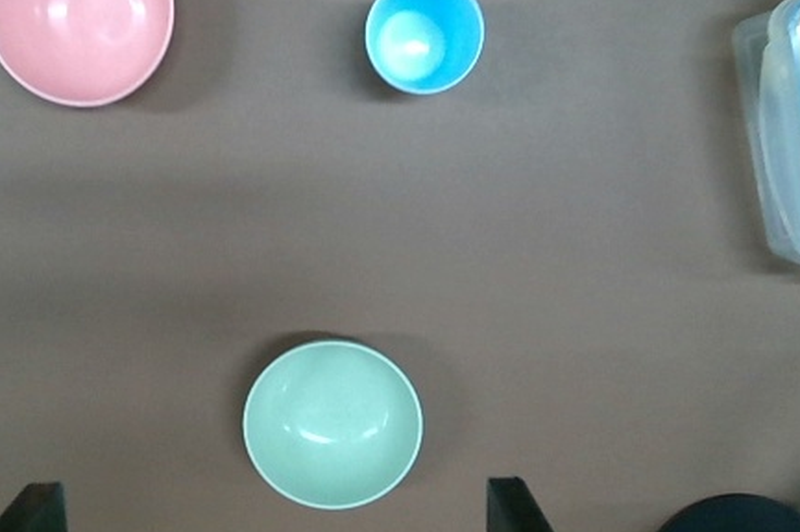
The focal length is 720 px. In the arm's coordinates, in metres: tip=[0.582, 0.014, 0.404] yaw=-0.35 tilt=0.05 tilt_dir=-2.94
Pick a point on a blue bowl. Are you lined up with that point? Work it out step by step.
Blue bowl: pixel (425, 26)
Going straight down, the gripper lands at: (330, 230)
Offset right in the image ≈ 0.073 m
Offset up in the image ≈ 0.153 m
Image right, in the arm's axes = (cos(yaw), sin(yaw)) = (cos(-0.35), sin(-0.35)) = (0.939, -0.343)
Image up, in the arm's axes = (-sin(yaw), cos(yaw)) = (0.343, 0.939)
Move = offset right · image right + offset up · image up = 0.073 · (0.939, -0.343) + 0.153 · (0.343, 0.939) = (0.121, 0.119) m
Goal = tip + move = (0.582, 0.014) + (0.121, 0.119) = (0.703, 0.133) m
Length of the move = √(0.121² + 0.119²) = 0.170 m
Lined up (within 0.02 m)? 0.170 ≥ 0.02, so no
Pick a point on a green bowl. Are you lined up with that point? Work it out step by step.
Green bowl: pixel (331, 414)
Going straight down, the gripper lands at: (330, 230)
Offset right in the image ≈ 0.000 m
Offset up in the image ≈ -0.150 m
Image right, in the arm's axes = (cos(yaw), sin(yaw)) = (cos(-0.35), sin(-0.35)) = (0.939, -0.343)
Image up, in the arm's axes = (-sin(yaw), cos(yaw)) = (0.343, 0.939)
Move = offset right · image right + offset up · image up = 0.000 · (0.939, -0.343) + (-0.150) · (0.343, 0.939) = (-0.051, -0.141) m
Goal = tip + move = (0.582, 0.014) + (-0.051, -0.141) = (0.531, -0.127) m
Length of the move = √((-0.051)² + (-0.141)²) = 0.150 m
Lined up (within 0.02 m)? 0.150 ≥ 0.02, so no
